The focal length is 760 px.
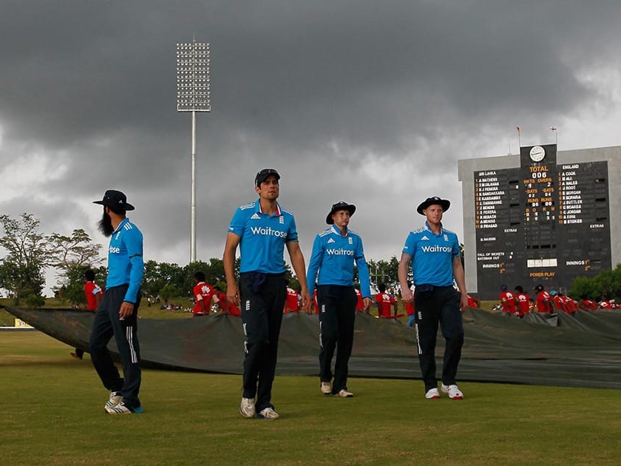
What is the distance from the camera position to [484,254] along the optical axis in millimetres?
62899

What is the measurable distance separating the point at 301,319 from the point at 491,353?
3347 millimetres

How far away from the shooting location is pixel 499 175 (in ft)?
207

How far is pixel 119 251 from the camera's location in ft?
21.3

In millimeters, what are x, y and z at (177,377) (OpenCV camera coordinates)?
(-1845, 1999, 10517)

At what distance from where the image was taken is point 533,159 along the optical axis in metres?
61.9

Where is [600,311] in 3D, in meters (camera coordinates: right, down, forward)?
(6.83, 1.84, 17.84)

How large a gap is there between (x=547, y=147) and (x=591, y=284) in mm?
12238

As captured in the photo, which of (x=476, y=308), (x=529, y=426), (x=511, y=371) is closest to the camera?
(x=529, y=426)

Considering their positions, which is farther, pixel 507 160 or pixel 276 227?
pixel 507 160

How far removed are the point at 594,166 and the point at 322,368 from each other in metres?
57.6

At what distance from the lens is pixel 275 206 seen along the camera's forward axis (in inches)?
251

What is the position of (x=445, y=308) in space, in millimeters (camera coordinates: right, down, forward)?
(1356, 762, 7630)

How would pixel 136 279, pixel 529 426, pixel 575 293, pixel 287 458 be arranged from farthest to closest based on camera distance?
pixel 575 293
pixel 136 279
pixel 529 426
pixel 287 458

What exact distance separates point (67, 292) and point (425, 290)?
73.8 m

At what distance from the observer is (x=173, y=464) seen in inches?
157

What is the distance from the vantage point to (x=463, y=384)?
9022 millimetres

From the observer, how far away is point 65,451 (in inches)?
173

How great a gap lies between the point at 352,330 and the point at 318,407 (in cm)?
171

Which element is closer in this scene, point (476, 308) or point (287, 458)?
point (287, 458)

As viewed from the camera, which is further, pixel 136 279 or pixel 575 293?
pixel 575 293

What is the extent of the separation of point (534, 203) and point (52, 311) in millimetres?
54081

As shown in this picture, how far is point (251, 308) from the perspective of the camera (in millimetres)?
6010
